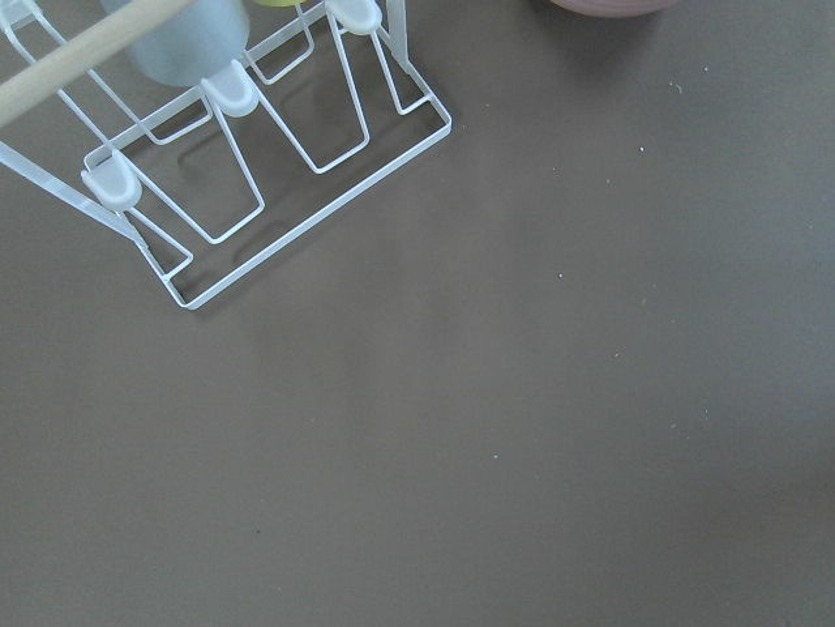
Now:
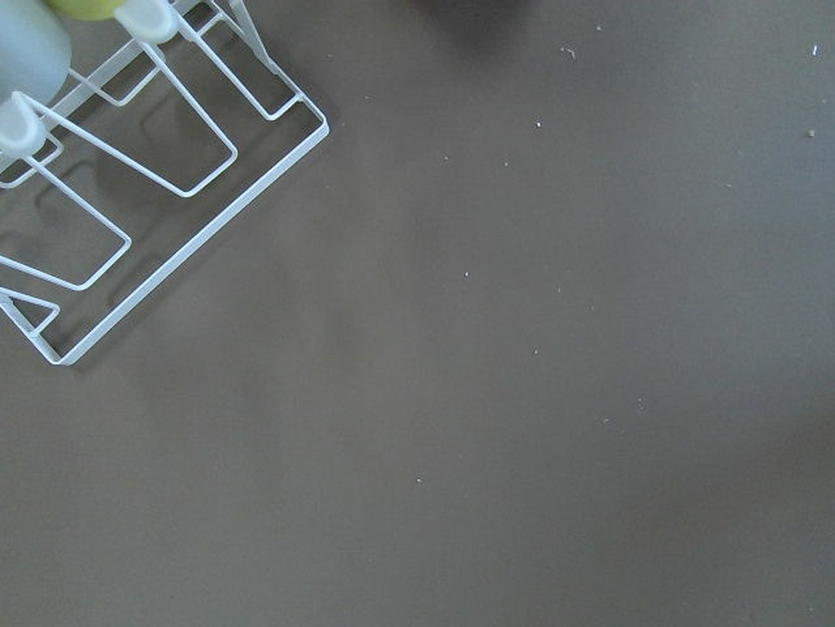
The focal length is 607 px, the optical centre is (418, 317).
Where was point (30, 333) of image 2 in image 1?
[163, 276]
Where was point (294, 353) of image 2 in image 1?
[395, 326]
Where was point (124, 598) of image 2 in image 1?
[216, 527]
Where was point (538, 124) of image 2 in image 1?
[641, 149]
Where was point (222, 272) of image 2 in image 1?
[339, 245]
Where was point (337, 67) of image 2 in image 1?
[464, 74]
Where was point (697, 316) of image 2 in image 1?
[767, 342]
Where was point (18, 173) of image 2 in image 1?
[167, 132]
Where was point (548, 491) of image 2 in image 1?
[612, 483]
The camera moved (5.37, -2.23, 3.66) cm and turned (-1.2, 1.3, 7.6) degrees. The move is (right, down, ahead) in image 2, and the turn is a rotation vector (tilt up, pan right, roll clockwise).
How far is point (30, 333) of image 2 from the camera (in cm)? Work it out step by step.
Same point in image 1: (163, 276)
Lens distortion: small
Corrected for the turn = (163, 276) rotated by (1.2, -1.3, -7.6) degrees = (142, 298)
Parallax in x = 142 - 30 = 112 px
Pixels from centre = 142 - 418 = -276 px
Depth = (focal length * move right - pixels from centre * move ahead) / parallax = (607 * 5.37 - (-276) * 3.66) / 112 = (3259.59 - (-1010.16)) / 112 = 4269.75 / 112 = 38.1 cm
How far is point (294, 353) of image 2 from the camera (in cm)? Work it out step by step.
Same point in image 1: (395, 326)
Lens distortion: small
Corrected for the turn = (395, 326) rotated by (1.2, -1.3, -7.6) degrees = (382, 317)
Parallax in x = 382 - 294 = 88 px
Pixels from centre = 382 - 418 = -36 px
Depth = (focal length * move right - pixels from centre * move ahead) / parallax = (607 * 5.37 - (-36) * 3.66) / 88 = (3259.59 - (-131.76)) / 88 = 3391.35 / 88 = 38.5 cm
